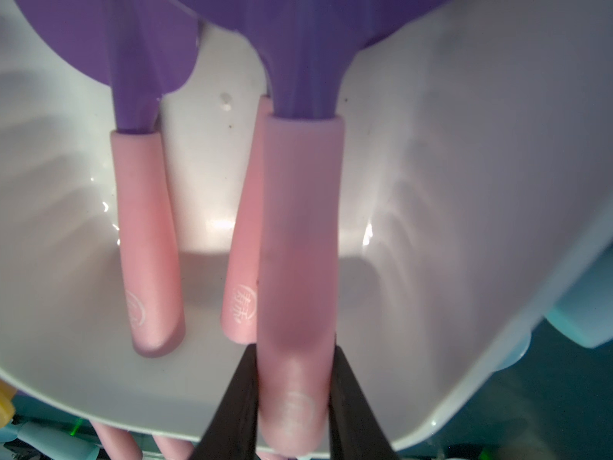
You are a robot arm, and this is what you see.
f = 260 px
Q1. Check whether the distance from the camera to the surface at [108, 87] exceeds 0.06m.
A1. Yes.

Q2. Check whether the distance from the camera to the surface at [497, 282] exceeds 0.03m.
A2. Yes.

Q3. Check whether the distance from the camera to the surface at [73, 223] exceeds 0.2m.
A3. No.

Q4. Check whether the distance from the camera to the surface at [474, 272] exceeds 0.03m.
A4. Yes.

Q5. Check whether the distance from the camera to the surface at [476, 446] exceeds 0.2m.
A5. Yes.

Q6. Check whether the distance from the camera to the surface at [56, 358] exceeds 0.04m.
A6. Yes.

